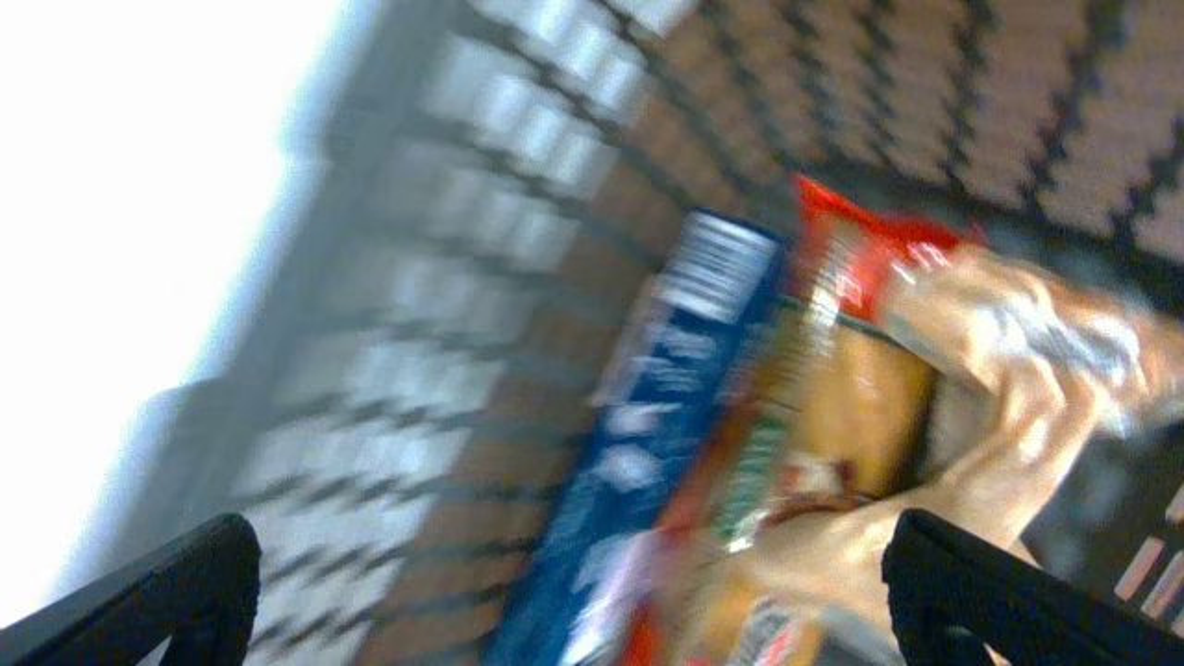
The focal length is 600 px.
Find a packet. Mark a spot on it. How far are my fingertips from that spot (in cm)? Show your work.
Where the fingertips would meet: pixel (587, 547), depth ≈ 9.5 cm
Packet: pixel (578, 591), depth ≈ 30.0 cm
Forward = object depth - fingertip depth = 30.0 - 9.5 = 20.5 cm
Right of the fingertips ≈ -0.7 cm
Down from the fingertips ≈ 9.5 cm
Straight-line distance = √(forward² + right² + down²) = √(20.5² + (-0.7)² + 9.5²) = 22.6 cm
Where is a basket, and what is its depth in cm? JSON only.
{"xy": [541, 121], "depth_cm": 22.6}
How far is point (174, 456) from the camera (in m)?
0.19
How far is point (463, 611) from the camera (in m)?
0.32
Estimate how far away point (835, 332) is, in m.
0.30
